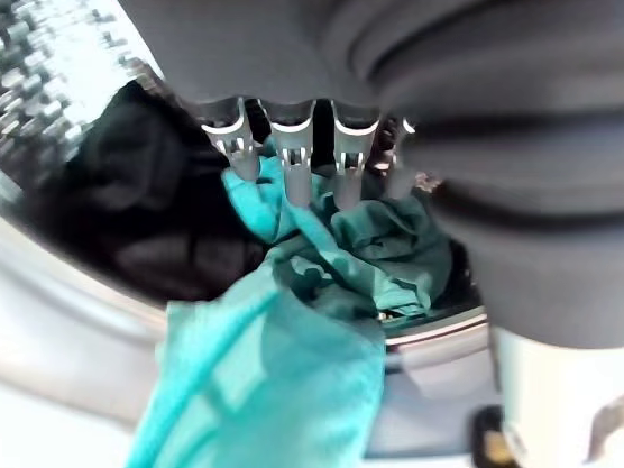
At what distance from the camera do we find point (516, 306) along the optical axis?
0.252 ft

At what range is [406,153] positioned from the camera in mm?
68

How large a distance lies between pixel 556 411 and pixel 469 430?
2.88 inches

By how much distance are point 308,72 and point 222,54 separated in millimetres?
18

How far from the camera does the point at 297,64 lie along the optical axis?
0.243 ft

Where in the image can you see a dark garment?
(136, 204)

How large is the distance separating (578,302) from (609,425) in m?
0.052

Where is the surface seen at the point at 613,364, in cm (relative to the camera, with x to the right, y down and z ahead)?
(7.1, 3.1, 7.7)

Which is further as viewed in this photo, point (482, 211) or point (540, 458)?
point (540, 458)

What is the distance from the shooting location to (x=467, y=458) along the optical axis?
0.503 feet

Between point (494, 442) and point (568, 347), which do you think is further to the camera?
point (494, 442)

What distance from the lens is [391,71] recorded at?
0.062 metres

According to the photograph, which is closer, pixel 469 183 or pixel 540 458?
pixel 469 183

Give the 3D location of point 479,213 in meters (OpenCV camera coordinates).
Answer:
(0.034, -0.004, 0.069)

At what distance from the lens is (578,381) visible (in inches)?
3.18

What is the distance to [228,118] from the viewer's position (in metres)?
0.121

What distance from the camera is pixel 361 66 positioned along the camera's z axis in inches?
2.61

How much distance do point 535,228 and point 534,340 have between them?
0.109 ft
